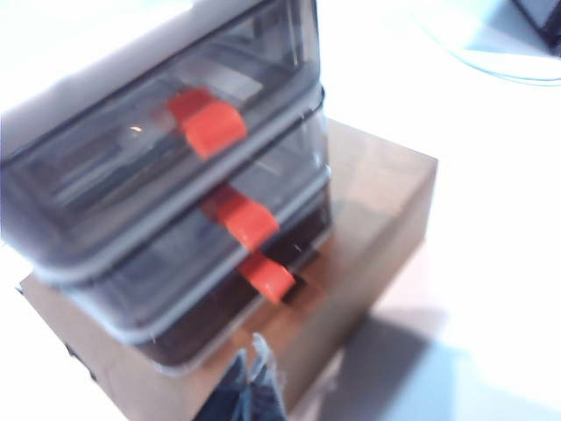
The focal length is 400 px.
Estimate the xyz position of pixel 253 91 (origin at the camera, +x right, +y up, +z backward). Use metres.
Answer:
(-0.012, 0.041, -0.135)

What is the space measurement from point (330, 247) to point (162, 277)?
0.11 metres

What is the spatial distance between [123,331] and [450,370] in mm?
212

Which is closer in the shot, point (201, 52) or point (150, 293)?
point (201, 52)

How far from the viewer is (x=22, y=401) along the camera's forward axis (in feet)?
0.98

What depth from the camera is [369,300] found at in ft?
0.93

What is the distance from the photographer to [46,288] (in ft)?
0.80

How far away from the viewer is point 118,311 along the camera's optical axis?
14.7 centimetres

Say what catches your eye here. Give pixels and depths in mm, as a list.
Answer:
- lowest handle (267, 276): 193 mm

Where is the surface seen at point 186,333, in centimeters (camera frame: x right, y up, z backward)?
(-4.7, -5.7, -18.5)

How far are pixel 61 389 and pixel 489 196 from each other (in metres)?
0.38

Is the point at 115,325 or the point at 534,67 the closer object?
the point at 115,325

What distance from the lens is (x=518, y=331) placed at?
0.27m

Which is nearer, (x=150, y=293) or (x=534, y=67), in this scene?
(x=150, y=293)

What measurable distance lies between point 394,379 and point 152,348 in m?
0.17

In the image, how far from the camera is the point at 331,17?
588 millimetres

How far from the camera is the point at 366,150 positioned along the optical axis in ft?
0.91

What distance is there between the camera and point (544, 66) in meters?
0.44
